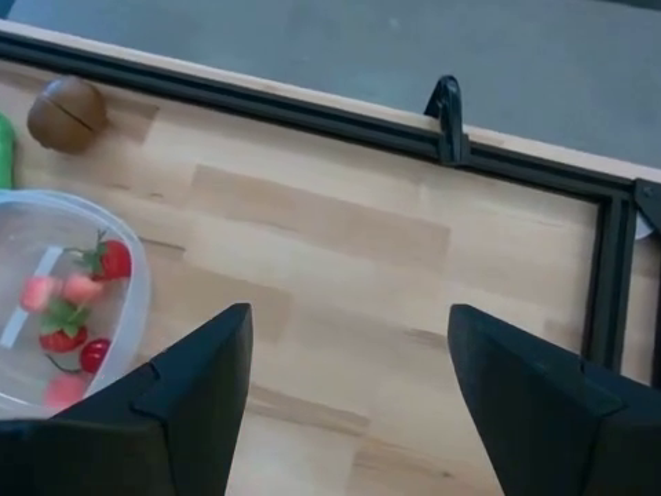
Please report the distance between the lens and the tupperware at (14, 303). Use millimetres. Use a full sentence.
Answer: The range from the camera to the tupperware at (14, 303) is 350 mm.
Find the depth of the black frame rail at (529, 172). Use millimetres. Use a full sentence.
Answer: The estimated depth of the black frame rail at (529, 172) from the camera is 371 mm.
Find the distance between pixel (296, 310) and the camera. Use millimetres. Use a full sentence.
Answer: The range from the camera to pixel (296, 310) is 356 mm.
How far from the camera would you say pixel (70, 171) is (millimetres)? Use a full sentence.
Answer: The estimated depth of pixel (70, 171) from the camera is 385 mm.
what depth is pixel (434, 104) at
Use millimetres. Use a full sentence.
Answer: The camera sees pixel (434, 104) at a depth of 389 mm.
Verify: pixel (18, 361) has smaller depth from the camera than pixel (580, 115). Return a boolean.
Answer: True
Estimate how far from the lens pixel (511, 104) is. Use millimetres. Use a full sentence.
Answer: The camera sees pixel (511, 104) at a depth of 1302 mm.
